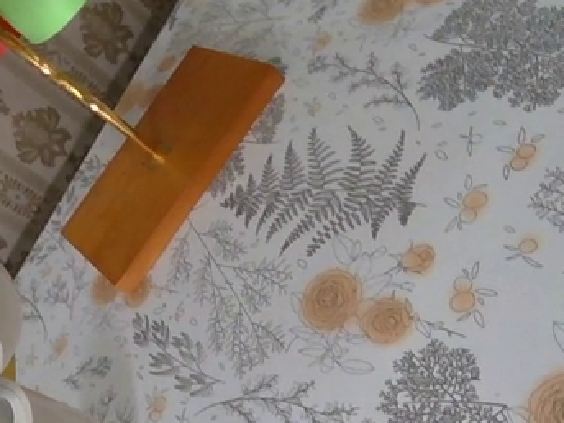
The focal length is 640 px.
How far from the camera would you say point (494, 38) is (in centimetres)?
42.6

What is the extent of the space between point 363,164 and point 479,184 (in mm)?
82

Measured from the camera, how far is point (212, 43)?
61.6 cm

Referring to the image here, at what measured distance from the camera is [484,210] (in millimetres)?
367

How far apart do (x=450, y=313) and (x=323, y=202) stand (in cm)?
12.3

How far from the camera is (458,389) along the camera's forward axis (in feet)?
1.05

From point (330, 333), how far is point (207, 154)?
19.3cm

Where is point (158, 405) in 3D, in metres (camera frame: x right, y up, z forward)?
(-0.085, -0.133, 0.423)

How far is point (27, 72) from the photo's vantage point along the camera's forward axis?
672mm

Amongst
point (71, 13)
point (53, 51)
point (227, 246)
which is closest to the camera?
point (71, 13)

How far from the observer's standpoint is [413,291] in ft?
1.19

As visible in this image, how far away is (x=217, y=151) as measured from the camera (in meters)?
0.51

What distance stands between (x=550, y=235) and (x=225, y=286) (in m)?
0.21

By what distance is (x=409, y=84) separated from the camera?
0.45 m

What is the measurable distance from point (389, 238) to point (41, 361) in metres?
0.32

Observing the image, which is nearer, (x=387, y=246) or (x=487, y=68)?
(x=387, y=246)

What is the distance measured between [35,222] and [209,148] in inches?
11.87

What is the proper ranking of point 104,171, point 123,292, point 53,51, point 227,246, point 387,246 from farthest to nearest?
point 53,51, point 104,171, point 123,292, point 227,246, point 387,246

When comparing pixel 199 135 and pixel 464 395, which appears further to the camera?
pixel 199 135

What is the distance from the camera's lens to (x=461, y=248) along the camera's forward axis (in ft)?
1.19

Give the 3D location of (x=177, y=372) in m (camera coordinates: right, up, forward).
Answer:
(-0.072, -0.111, 0.428)

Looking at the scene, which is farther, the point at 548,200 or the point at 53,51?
the point at 53,51

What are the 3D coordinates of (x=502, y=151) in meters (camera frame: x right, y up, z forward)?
(0.122, 0.033, 0.380)
